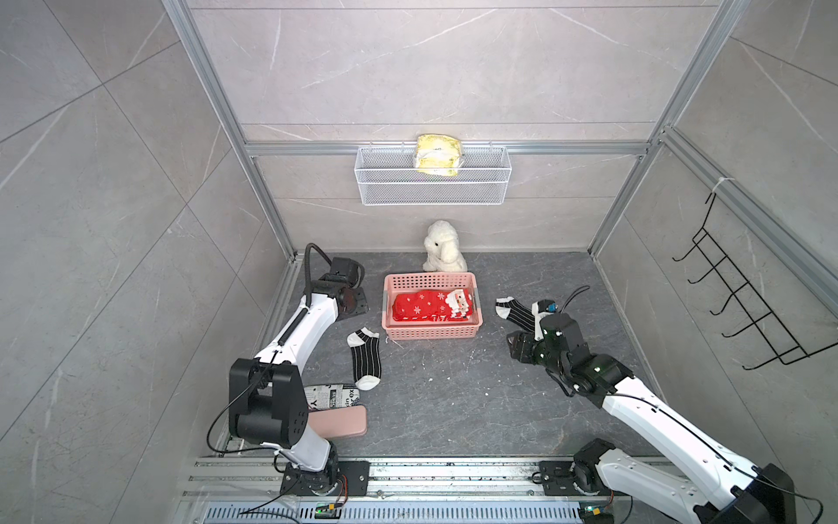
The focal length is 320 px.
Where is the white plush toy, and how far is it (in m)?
(441, 243), 0.993 m
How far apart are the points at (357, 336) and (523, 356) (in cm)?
51.9
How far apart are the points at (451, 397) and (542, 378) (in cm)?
27.3
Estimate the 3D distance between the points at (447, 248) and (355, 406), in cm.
51.8
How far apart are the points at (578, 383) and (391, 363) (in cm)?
54.2
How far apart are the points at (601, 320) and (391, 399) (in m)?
0.716
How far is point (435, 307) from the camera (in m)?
1.009
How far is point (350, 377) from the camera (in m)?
0.915
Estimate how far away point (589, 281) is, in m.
1.146
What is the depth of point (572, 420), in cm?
84.1
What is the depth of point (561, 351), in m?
0.605
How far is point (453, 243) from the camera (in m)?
0.981
